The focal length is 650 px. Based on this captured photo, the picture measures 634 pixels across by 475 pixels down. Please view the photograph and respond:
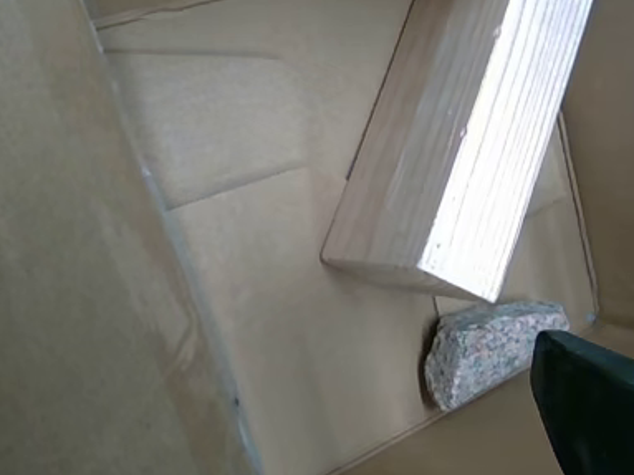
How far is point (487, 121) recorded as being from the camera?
0.727 feet

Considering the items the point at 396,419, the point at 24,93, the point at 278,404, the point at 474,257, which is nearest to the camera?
the point at 24,93

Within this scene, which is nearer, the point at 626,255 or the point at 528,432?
the point at 528,432

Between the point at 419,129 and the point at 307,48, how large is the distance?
0.187 feet

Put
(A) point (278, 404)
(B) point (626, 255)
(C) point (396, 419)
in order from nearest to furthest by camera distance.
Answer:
1. (A) point (278, 404)
2. (C) point (396, 419)
3. (B) point (626, 255)

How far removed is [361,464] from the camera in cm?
27.8

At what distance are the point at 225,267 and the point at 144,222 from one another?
126mm

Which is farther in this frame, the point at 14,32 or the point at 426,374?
the point at 426,374

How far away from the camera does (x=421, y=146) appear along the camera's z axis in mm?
234

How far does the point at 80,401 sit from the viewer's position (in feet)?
0.294

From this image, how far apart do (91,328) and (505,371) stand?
0.226m

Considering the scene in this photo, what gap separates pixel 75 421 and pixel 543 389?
0.072m

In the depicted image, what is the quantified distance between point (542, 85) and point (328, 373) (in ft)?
0.444

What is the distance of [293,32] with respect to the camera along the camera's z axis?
25.5 cm

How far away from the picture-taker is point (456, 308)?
0.300 meters

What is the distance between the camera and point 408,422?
290 millimetres

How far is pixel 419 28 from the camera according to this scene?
0.269 metres

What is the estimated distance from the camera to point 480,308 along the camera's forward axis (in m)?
0.299

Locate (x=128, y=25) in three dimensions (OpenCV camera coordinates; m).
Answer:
(-0.066, -0.074, 0.223)

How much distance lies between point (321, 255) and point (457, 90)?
8.1 cm

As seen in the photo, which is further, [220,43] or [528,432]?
[528,432]

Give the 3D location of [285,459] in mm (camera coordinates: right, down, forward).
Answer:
(-13, 90, 260)

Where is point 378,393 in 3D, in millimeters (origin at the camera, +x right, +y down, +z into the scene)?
(26, 67, 282)
